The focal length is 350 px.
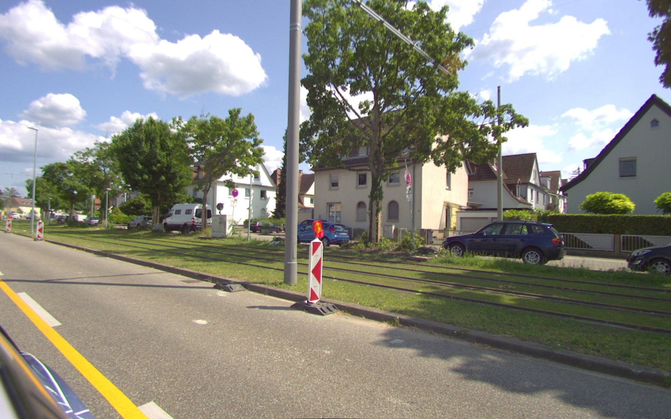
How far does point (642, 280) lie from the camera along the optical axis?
9371 millimetres

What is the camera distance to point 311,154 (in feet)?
64.2

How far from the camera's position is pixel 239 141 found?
2779 centimetres

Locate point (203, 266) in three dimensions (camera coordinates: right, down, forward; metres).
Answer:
(-3.95, 1.76, 10.88)

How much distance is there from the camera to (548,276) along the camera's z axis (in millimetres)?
10115

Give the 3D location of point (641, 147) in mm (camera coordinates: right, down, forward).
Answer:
(18923, -3584, 21200)

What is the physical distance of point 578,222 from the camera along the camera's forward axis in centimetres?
1839

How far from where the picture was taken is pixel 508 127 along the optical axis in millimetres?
13775

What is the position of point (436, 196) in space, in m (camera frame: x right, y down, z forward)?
(9.16, -0.98, 30.04)

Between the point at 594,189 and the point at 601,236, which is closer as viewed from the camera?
the point at 601,236

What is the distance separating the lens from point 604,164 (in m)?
22.4

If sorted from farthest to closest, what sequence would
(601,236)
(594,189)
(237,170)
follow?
(237,170) > (594,189) > (601,236)

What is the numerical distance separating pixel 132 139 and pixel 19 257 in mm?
23642

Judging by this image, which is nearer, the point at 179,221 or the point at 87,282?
the point at 87,282

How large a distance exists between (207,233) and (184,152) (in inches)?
262

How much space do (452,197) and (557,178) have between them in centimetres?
3754

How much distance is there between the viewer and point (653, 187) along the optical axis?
20.8 meters

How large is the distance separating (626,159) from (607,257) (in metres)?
9.01

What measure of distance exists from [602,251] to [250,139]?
24.7m

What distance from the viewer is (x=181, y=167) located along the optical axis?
32589 mm

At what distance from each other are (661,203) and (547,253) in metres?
11.2

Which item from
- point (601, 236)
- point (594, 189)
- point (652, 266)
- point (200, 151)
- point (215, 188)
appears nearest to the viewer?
point (652, 266)

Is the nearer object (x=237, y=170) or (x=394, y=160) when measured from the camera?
(x=394, y=160)
